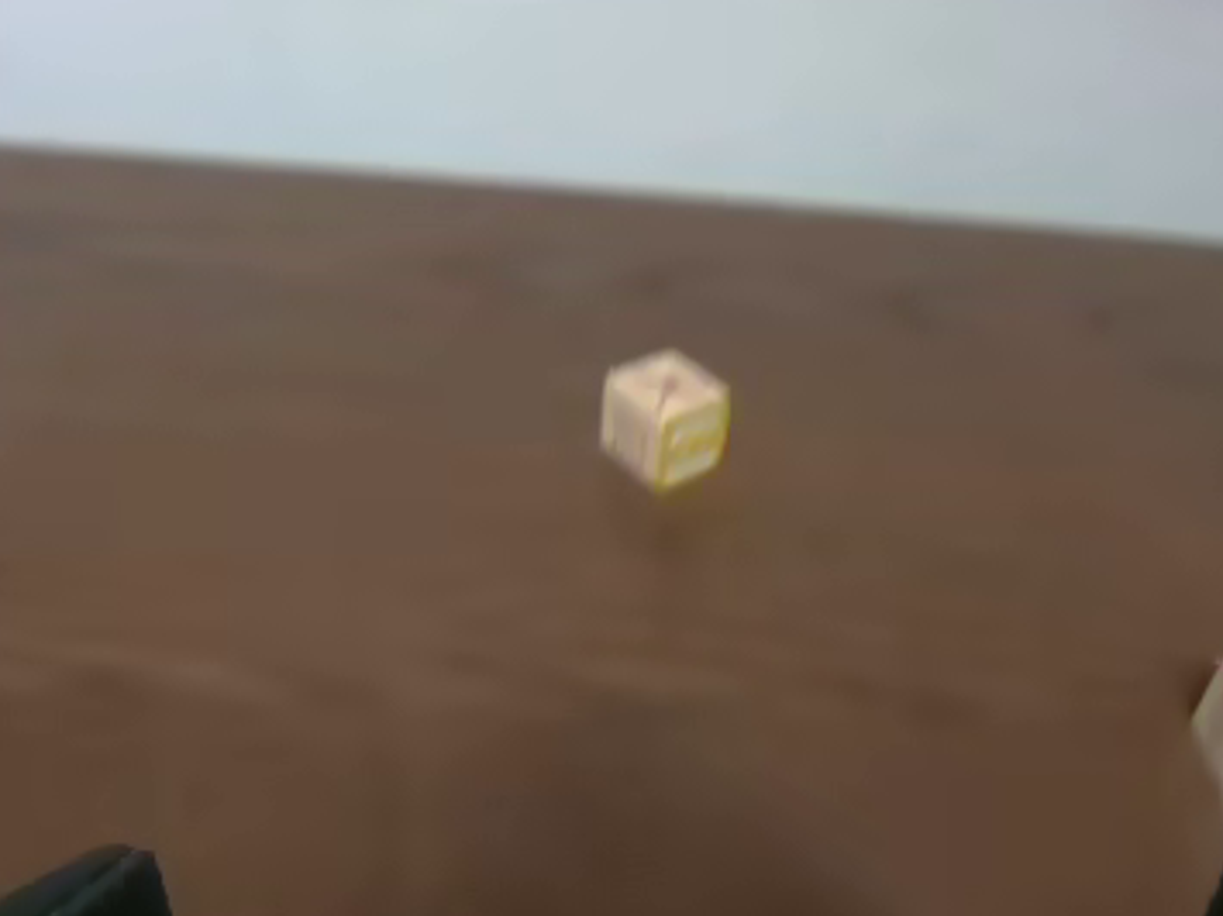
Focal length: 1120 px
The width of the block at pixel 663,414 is 4.0 cm.
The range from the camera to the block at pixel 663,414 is 35.5 cm.
